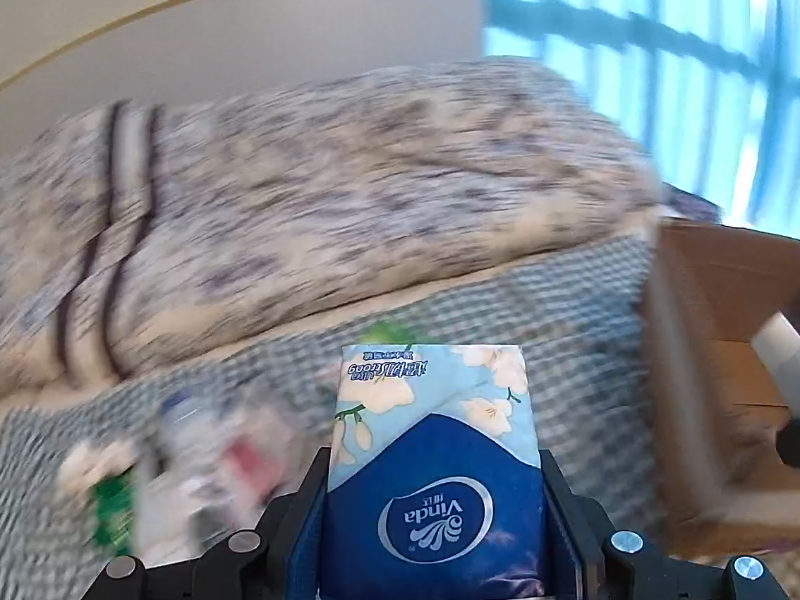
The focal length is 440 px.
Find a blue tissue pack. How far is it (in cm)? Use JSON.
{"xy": [436, 488], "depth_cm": 9.3}
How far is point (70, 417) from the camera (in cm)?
43.4
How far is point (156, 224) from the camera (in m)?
0.63
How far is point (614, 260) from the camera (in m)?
0.58
